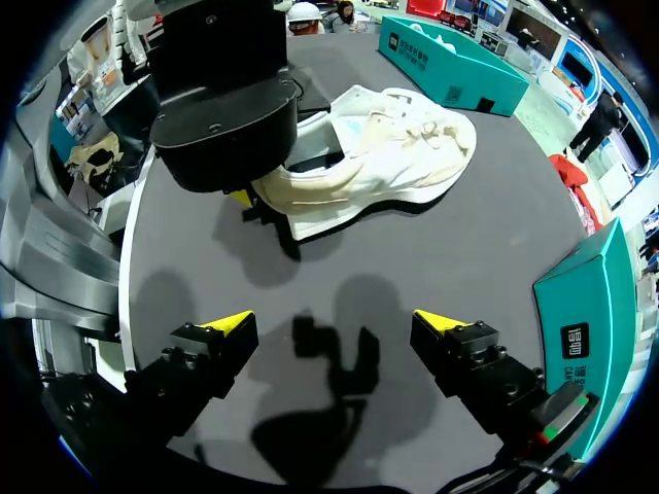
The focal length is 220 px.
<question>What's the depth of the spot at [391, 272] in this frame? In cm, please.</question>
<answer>24.1 cm</answer>
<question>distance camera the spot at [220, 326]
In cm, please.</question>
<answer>8.1 cm</answer>
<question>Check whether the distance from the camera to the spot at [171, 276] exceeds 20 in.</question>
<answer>nope</answer>
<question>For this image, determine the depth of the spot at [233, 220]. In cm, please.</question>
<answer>26.4 cm</answer>
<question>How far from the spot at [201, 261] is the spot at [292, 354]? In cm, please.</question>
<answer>16.1 cm</answer>
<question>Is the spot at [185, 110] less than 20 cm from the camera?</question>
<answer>yep</answer>
